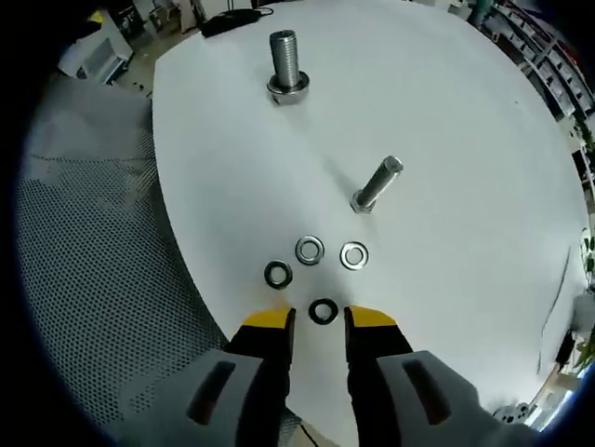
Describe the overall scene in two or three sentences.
A gripper is positioned over a table with metal bolts and several small rings resting on it. A mesh-like surface is visible to the left, and shelves stand in the background at the upper right.
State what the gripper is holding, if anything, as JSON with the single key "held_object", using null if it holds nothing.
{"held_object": null}
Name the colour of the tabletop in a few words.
White.
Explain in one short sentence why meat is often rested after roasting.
Resting helps the meat keep more of its juices when it is sliced.
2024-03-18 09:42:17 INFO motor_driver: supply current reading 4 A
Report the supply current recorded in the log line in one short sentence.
The supply current recorded was 4 A.
Measure how far the dark washer at (x=323, y=311) and the point at (x=331, y=239) are from each other.
49 mm
